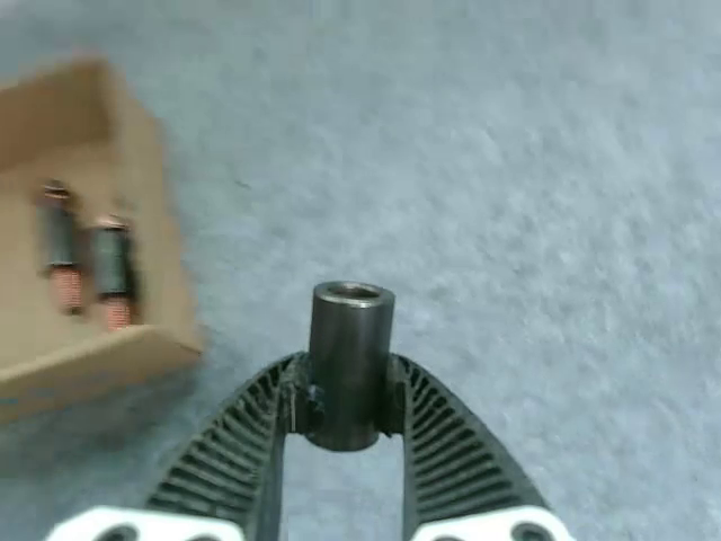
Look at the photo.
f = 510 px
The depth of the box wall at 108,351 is 201mm.
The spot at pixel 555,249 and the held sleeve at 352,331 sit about 156mm from each other.
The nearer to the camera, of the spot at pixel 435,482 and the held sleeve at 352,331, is the spot at pixel 435,482.
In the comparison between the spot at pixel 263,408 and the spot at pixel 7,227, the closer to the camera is the spot at pixel 263,408.
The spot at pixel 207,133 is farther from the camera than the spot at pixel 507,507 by 211mm.
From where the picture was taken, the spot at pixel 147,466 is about 229mm away.
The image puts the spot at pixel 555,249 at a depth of 239mm.
